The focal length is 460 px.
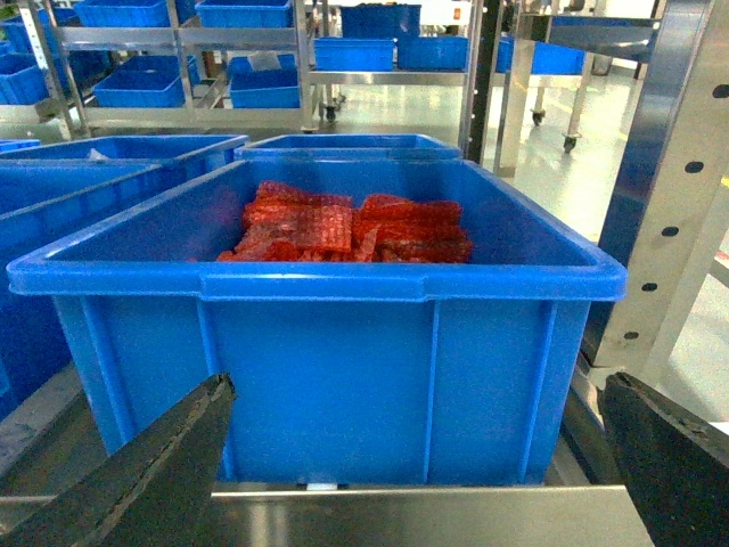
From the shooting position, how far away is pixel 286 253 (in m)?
0.49

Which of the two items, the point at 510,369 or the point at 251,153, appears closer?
the point at 510,369

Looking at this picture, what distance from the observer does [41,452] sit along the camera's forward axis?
1.108 ft

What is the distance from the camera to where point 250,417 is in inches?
11.44

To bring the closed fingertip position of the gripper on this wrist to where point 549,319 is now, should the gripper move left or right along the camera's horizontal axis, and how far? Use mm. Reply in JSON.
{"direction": "right", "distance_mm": 91}

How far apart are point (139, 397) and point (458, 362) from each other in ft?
0.66

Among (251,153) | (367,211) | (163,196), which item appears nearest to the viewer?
(163,196)

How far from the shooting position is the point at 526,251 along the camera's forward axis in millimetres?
372

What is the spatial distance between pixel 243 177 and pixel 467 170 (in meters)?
0.32

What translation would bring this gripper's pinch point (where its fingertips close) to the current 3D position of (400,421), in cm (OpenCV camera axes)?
(0.9, 6.5, 18.9)

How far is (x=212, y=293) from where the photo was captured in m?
0.24

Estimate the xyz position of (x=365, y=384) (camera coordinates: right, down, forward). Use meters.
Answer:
(-0.005, 0.062, 0.278)

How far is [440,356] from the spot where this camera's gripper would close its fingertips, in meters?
0.17

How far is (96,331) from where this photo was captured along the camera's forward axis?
25.9cm

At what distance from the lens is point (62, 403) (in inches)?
14.43

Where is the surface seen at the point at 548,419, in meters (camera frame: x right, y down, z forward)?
(0.113, 0.089, 0.293)

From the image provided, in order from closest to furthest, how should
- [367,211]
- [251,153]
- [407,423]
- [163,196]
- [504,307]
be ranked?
1. [504,307]
2. [407,423]
3. [163,196]
4. [367,211]
5. [251,153]

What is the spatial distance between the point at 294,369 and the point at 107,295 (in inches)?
4.43

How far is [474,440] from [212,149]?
74.5cm

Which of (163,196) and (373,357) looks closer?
(373,357)

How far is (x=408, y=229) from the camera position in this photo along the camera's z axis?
1.937ft

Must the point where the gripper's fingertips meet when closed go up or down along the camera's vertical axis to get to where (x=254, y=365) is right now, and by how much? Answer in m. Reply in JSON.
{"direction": "down", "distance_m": 0.026}

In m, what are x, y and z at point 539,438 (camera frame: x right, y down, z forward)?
(0.110, 0.103, 0.299)

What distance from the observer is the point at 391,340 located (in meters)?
0.26

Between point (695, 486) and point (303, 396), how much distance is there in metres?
0.23

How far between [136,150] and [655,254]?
1133mm

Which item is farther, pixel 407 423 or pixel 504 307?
pixel 407 423
